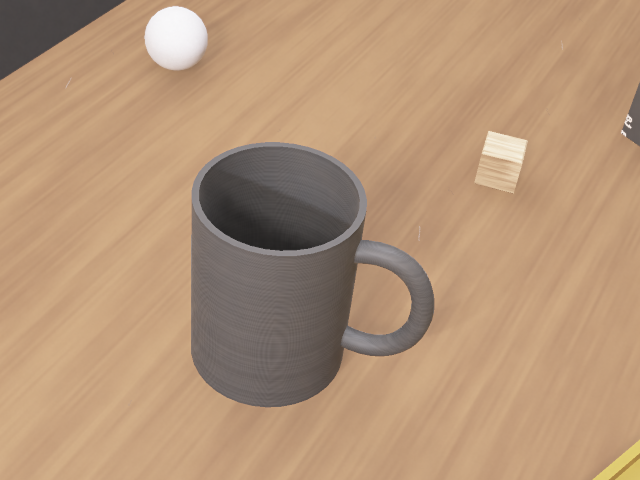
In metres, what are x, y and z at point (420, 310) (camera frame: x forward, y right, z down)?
(0.418, 0.043, 0.030)

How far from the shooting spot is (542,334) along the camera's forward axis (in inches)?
19.49

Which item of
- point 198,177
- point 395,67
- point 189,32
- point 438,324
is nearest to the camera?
point 198,177

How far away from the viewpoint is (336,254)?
15.51 inches

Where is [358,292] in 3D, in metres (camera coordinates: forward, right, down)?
(0.505, 0.020, 0.027)

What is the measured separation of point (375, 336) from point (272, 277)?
0.076m

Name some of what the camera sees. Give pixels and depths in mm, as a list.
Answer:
- ball (176, 38): 610 mm

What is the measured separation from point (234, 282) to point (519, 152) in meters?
0.235

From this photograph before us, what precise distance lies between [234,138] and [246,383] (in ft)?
0.653

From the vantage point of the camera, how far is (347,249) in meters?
0.399

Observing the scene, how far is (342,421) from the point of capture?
44.4cm

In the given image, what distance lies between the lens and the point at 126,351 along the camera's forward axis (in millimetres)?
462

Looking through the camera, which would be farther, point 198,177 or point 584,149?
point 584,149

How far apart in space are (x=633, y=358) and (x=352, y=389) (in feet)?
0.472

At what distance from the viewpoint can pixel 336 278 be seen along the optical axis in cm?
40.5

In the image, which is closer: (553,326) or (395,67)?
(553,326)

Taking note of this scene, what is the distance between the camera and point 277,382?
435 mm

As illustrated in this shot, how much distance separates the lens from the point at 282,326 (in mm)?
410
